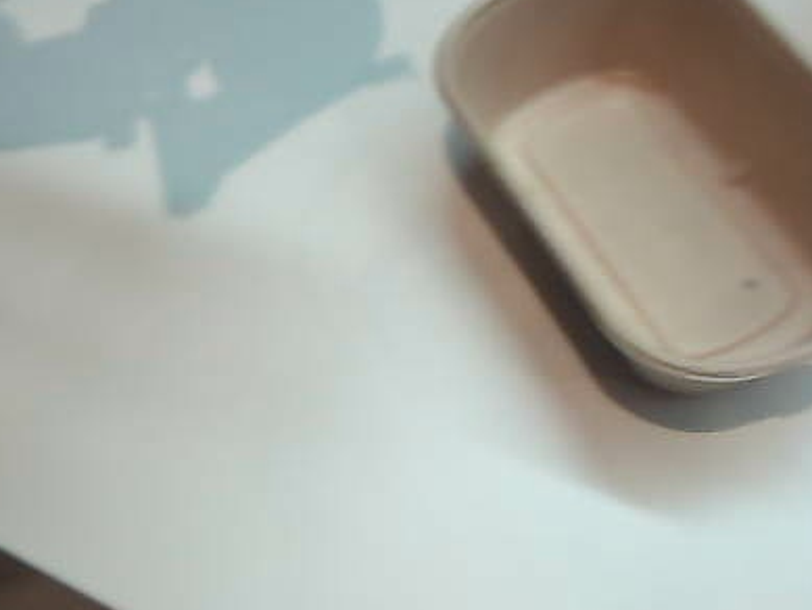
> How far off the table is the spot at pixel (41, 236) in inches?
About 0.0 in
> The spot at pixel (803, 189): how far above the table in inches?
About 0.7 in
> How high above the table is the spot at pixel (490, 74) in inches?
About 1.0 in
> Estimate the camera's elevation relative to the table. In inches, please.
About 12.1 in
